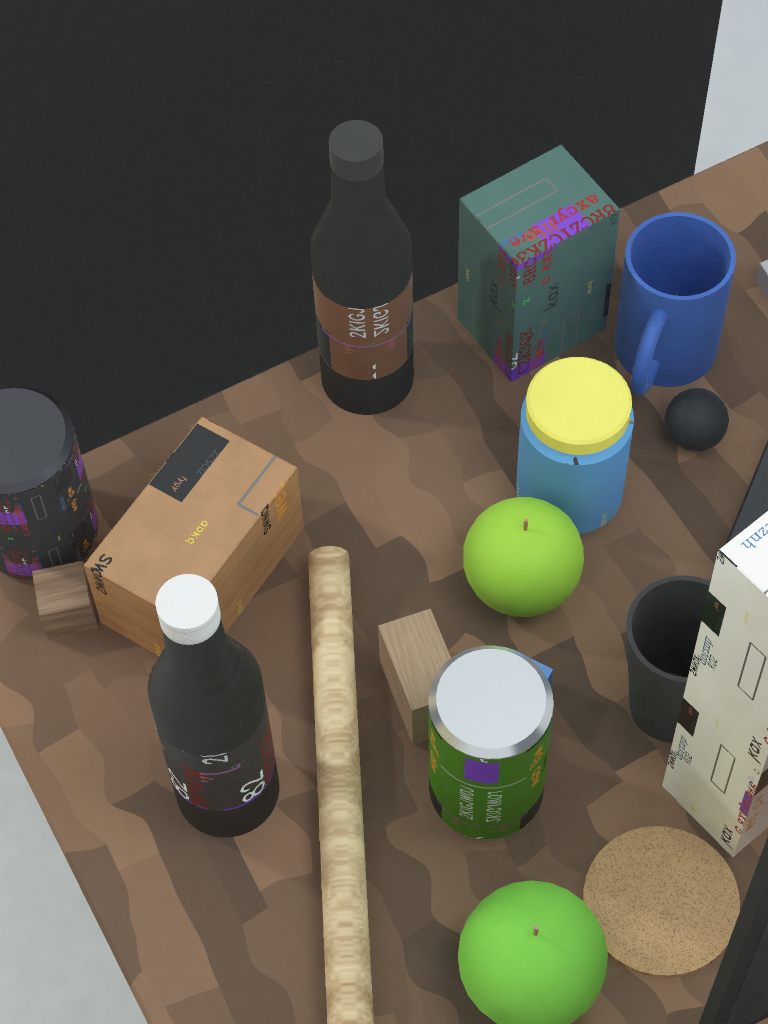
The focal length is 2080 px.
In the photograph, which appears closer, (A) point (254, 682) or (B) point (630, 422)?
(A) point (254, 682)

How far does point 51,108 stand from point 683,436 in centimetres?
56.7

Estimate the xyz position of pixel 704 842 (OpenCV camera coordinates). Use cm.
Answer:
(18.1, 18.7, 117.9)

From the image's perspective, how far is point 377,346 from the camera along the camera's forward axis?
1.272 m

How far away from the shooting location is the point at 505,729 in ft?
3.571

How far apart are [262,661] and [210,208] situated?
0.606 meters

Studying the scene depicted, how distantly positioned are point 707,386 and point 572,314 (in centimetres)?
10.1

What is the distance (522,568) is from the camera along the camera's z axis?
1.207 meters

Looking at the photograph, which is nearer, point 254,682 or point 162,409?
point 254,682

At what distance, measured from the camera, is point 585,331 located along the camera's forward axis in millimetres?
1351

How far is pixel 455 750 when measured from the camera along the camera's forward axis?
109.0cm

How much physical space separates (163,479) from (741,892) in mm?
408

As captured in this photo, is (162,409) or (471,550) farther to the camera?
(162,409)

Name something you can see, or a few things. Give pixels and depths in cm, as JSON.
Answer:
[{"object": "jar", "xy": [576, 440], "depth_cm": 119.6}, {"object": "bottle", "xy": [362, 280], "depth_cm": 121.4}]

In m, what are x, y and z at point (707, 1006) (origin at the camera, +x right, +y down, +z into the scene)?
(0.156, 0.238, 1.002)

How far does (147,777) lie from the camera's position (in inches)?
47.68

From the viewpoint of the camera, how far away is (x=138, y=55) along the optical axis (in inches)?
61.27

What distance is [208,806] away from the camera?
1153 mm
